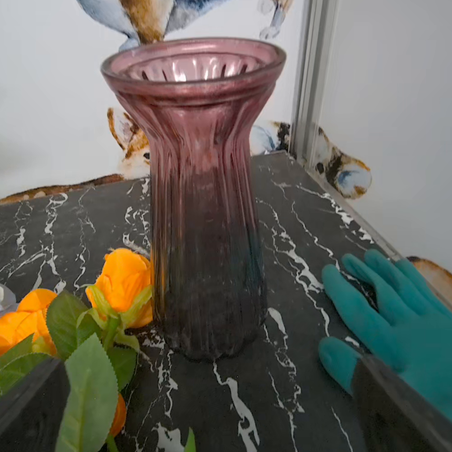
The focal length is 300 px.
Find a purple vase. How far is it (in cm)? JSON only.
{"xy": [202, 206], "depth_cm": 18.3}
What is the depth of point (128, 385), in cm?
24.5
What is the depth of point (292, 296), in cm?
29.9
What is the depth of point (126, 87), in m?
0.138
